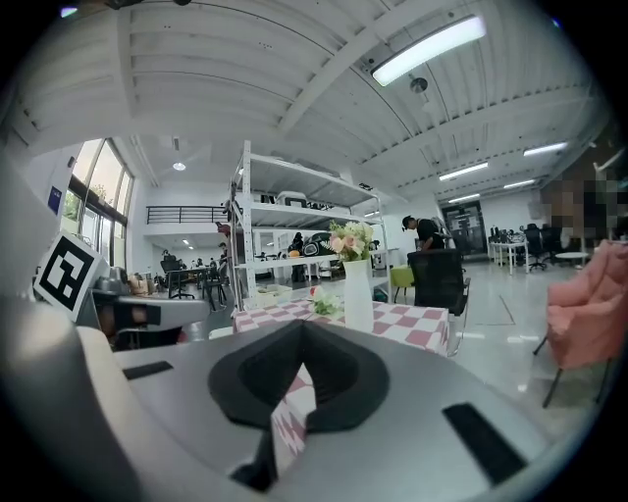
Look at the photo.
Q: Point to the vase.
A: column 356, row 294
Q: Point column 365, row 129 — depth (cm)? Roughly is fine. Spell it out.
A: one hundred eighty-seven centimetres
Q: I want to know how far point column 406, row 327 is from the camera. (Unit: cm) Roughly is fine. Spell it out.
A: thirty-nine centimetres
